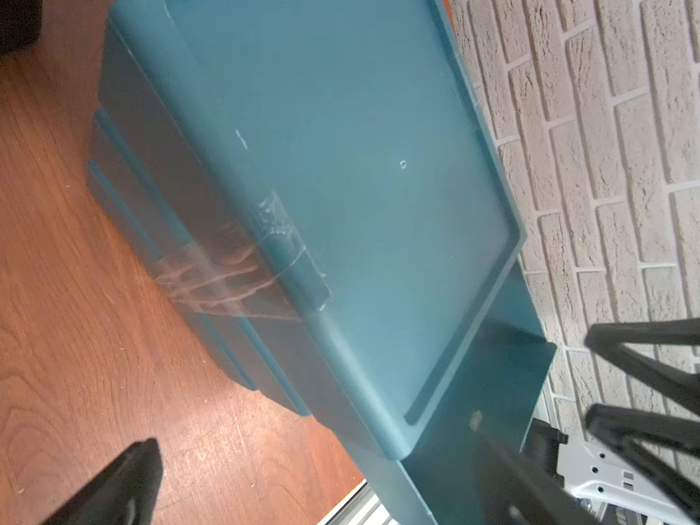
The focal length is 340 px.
Q1. Is it the spot at column 586, row 50 or the spot at column 581, row 508 that's farther from the camera?
A1. the spot at column 586, row 50

Q2. Determine whether the spot at column 175, row 214 is positioned farther from the camera than the spot at column 580, row 140.
A2. no

Q3. Find the distance between the spot at column 38, row 289 and the camera. Answer in centimeters.
A3. 24.0 centimeters

Q4. Okay, the spot at column 300, row 190 versus the spot at column 503, row 143: which one's closer to the camera?
A4. the spot at column 300, row 190

